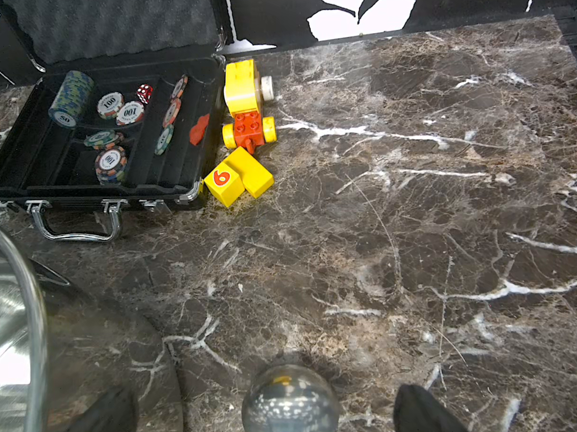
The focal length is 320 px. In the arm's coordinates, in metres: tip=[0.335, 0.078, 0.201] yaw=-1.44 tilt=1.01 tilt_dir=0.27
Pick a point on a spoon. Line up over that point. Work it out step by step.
Spoon: at (291, 410)
Where the gripper would land: (309, 407)
Gap right in the picture ≈ -0.012 m
Gap up in the picture ≈ -0.002 m
Picture right, in the arm's axes = (cos(yaw), sin(yaw)) = (cos(-1.44), sin(-1.44)) = (0.130, -0.991)
Picture up, in the arm's axes = (-sin(yaw), cos(yaw)) = (0.991, 0.130)
Move = gap right × picture right + gap up × picture up = -0.012 × (0.130, -0.991) + (-0.002) × (0.991, 0.130) = (-0.004, 0.012) m
New position = tip + move = (0.335, 0.078) + (-0.004, 0.012) = (0.331, 0.090) m
Distance to move = √((-0.004)² + 0.012²) = 0.013 m
Lined up before the move (within 0.02 m)? 0.013 < 0.02, so yes
